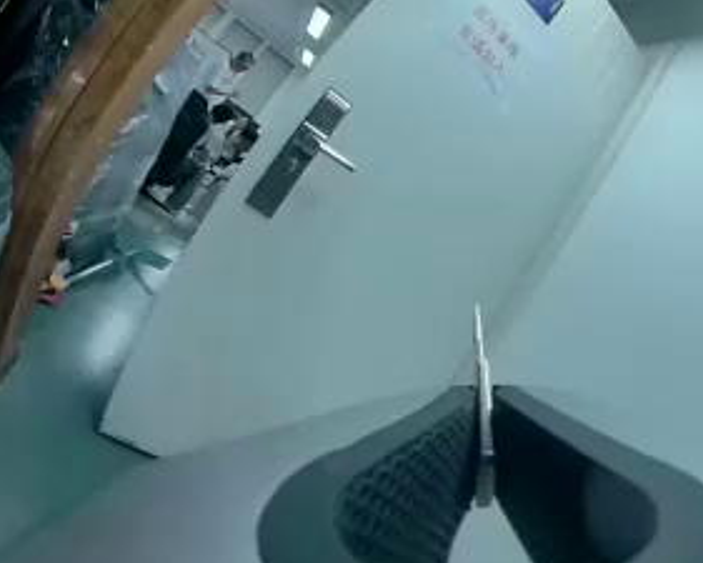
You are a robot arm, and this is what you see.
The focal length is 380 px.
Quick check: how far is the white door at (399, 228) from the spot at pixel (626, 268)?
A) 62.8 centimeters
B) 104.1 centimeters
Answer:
A
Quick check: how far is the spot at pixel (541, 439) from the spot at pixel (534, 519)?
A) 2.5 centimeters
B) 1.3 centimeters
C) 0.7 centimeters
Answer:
A
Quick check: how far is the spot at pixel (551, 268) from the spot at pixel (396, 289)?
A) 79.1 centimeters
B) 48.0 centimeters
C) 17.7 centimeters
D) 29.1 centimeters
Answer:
B
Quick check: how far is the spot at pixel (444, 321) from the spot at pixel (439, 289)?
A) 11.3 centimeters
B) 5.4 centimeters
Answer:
A
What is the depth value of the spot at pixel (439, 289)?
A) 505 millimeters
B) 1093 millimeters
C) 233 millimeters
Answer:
B
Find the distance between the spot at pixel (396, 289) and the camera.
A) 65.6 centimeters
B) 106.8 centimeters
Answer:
B
